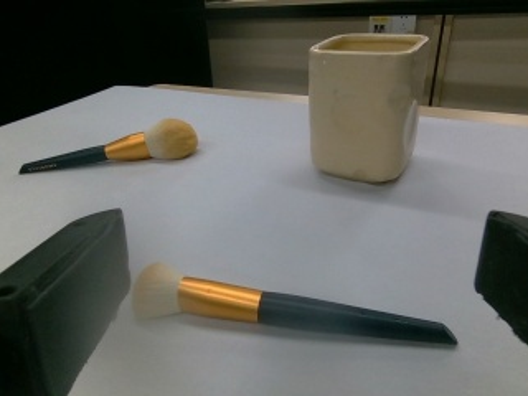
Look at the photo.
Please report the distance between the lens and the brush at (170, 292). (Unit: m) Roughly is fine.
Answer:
It's roughly 0.20 meters from the lens.
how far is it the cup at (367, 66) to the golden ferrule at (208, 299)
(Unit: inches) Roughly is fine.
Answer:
roughly 8 inches
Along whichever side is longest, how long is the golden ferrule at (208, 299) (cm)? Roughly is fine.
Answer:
Estimated 5 centimeters.
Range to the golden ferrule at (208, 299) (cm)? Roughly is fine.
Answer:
19 centimeters.
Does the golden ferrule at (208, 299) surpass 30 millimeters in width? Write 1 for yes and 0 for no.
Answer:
0
